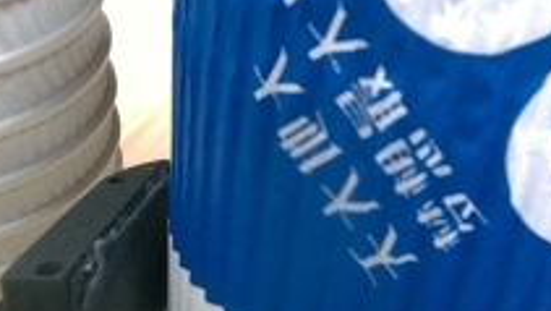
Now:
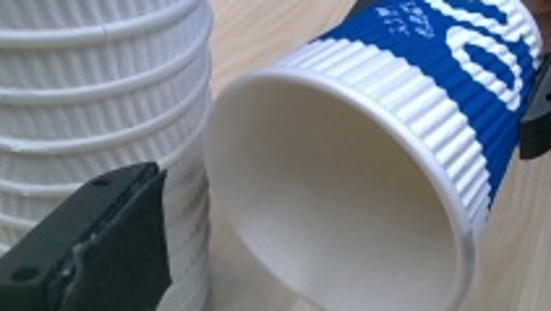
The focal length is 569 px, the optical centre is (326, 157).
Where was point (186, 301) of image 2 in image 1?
hidden
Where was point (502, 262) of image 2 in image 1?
hidden
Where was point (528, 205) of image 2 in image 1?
hidden
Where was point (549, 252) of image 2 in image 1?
hidden
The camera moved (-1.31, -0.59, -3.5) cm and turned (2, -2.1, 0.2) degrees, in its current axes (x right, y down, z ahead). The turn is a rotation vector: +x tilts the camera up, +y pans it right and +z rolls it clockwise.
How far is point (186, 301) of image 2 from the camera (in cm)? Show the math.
In image 1: hidden, so can't triangulate
Depth ≈ 21.3 cm
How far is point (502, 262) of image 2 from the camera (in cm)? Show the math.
In image 1: hidden, so can't triangulate
Depth ≈ 27.6 cm
